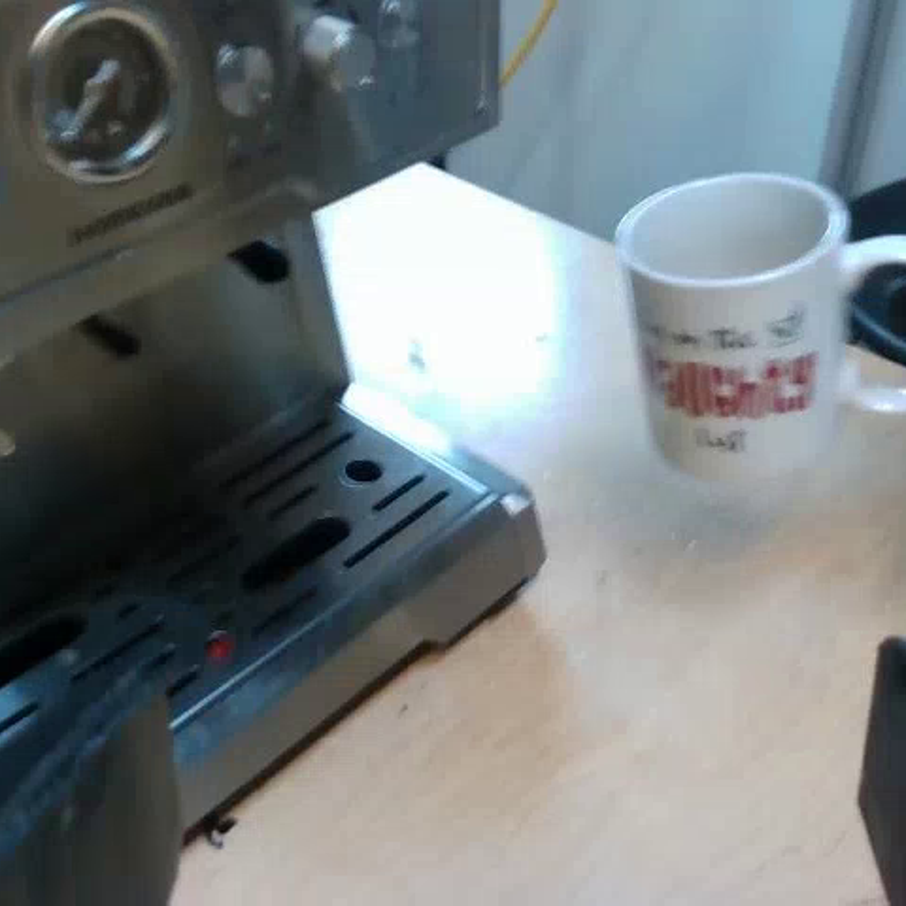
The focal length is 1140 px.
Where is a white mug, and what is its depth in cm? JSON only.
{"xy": [737, 321], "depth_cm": 39.8}
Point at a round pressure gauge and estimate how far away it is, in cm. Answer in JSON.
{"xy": [100, 85], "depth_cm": 28.4}
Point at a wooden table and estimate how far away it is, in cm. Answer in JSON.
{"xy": [657, 680], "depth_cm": 50.9}
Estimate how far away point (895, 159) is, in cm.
130.2
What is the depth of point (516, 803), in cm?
46.0
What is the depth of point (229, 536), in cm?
48.9
